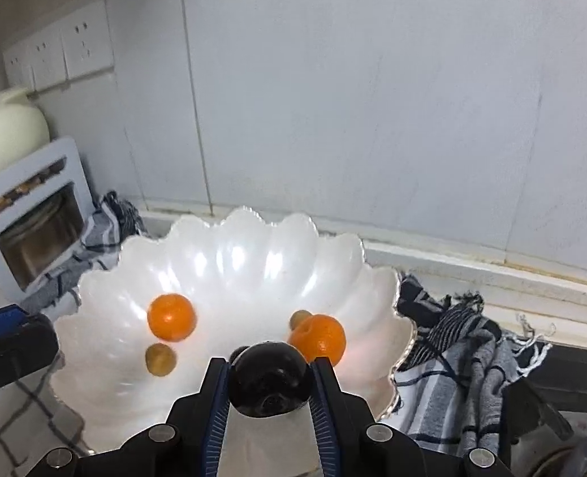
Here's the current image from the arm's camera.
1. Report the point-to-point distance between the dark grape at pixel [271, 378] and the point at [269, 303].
23.4 cm.
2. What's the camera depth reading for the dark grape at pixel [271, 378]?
10.4 cm.
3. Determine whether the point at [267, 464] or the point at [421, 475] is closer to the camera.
The point at [421, 475].
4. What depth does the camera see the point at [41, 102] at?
39.4 cm.
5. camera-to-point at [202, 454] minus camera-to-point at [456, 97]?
-19.5 cm.
